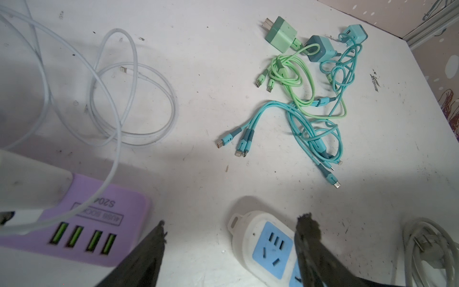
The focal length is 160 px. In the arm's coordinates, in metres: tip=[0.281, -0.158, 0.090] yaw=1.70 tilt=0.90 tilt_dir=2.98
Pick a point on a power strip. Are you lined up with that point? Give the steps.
Power strip: at (268, 245)
Going straight down, the gripper lands at: (200, 223)
Offset right in the picture: about 0.059 m
Offset up in the picture: about -0.018 m
Picture right, in the arm's axes = (cos(yaw), sin(yaw)) = (cos(1.70), sin(1.70)) = (-0.129, 0.992)
Picture up, in the arm's axes = (-sin(yaw), cos(yaw)) = (-0.992, -0.129)
Move = offset right * picture right + offset up * picture up = 0.059 * (-0.129, 0.992) + (-0.018) * (-0.992, -0.129) = (0.010, 0.061) m
Target = tip + move = (0.281, -0.158) + (0.010, 0.061) = (0.291, -0.097) m
Length of the move = sqrt(0.010^2 + 0.061^2) = 0.062 m
Lined up (within 0.02 m)? 0.062 >= 0.02, so no
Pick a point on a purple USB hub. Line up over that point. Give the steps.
Purple USB hub: at (99, 213)
Going straight down, the gripper lands at: (200, 223)
Offset right in the picture: about -0.080 m
Offset up in the picture: about 0.010 m
Picture right, in the arm's axes = (cos(yaw), sin(yaw)) = (cos(1.70), sin(1.70)) = (-0.129, 0.992)
Picture up, in the arm's axes = (-sin(yaw), cos(yaw)) = (-0.992, -0.129)
Move = offset right * picture right + offset up * picture up = -0.080 * (-0.129, 0.992) + 0.010 * (-0.992, -0.129) = (0.000, -0.081) m
Target = tip + move = (0.281, -0.158) + (0.000, -0.081) = (0.281, -0.239) m
Length of the move = sqrt(0.000^2 + (-0.081)^2) = 0.081 m
Lined up to begin with (within 0.02 m)? 0.081 >= 0.02, so no
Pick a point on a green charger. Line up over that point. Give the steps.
Green charger: at (281, 34)
Going straight down, the gripper lands at: (200, 223)
Offset right in the picture: about 0.120 m
Offset up in the picture: about 0.274 m
Picture right, in the arm's axes = (cos(yaw), sin(yaw)) = (cos(1.70), sin(1.70)) = (-0.129, 0.992)
Picture up, in the arm's axes = (-sin(yaw), cos(yaw)) = (-0.992, -0.129)
Move = offset right * picture right + offset up * picture up = 0.120 * (-0.129, 0.992) + 0.274 * (-0.992, -0.129) = (-0.287, 0.084) m
Target = tip + move = (0.281, -0.158) + (-0.287, 0.084) = (-0.006, -0.074) m
Length of the move = sqrt((-0.287)^2 + 0.084^2) = 0.299 m
Lined up to begin with (within 0.02 m)? 0.299 >= 0.02, so no
